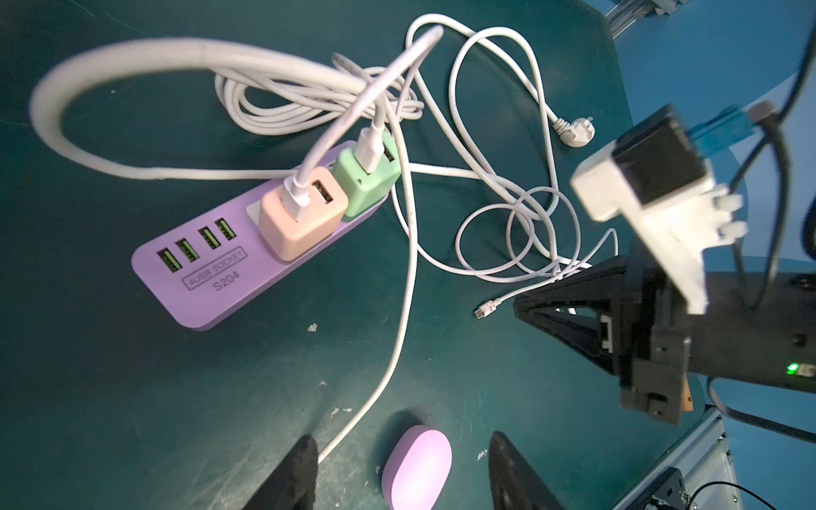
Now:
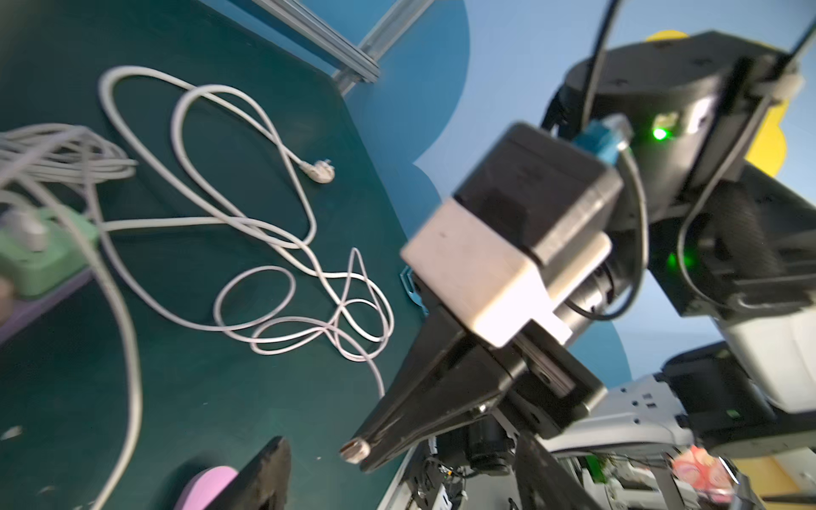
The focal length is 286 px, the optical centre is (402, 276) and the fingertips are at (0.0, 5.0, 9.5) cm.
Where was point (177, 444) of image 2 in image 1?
[404, 388]
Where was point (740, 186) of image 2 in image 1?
out of view
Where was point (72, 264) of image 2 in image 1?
[381, 191]
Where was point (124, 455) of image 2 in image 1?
[382, 385]
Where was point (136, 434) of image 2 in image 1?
[393, 370]
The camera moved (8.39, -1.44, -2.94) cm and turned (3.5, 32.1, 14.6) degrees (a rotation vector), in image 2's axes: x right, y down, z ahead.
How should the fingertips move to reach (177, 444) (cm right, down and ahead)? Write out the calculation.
Same point in image 1: (404, 388)
Lens distortion: small
With the camera's turn undone = (404, 388) rotated by (-3.5, -32.1, -14.6) degrees = (264, 444)
Shift in x = 264 - 177 = 87 px
Pixels from centre = 264 - 402 = -138 px
Depth = (focal length × move right - pixels from centre × move ahead) / shift = (286 × 8.39 - (-138) × (-2.94)) / 87 = (2399.54 - 405.72) / 87 = 1993.82 / 87 = 22.9 cm
Right of the camera ≈ -18.1 cm
Down from the camera ≈ 12.5 cm
From the fingertips = (right, down, depth) - fingertips = (-18.1, 12.5, 22.9) - (0.0, 5.0, 9.5) = (-18.1, 7.5, 13.4) cm
Between the fingers? no
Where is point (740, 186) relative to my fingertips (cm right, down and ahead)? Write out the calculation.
Same point in image 1: out of view, so can't triangulate
Depth by eye ≈ 12.2 cm
Right of the camera ≈ 14.5 cm
Down from the camera ≈ -3.7 cm
From the fingertips = (right, down, depth) - fingertips = (14.5, -3.7, 12.2) - (0.0, 5.0, 9.5) = (14.5, -8.7, 2.7) cm
Between the fingers? no
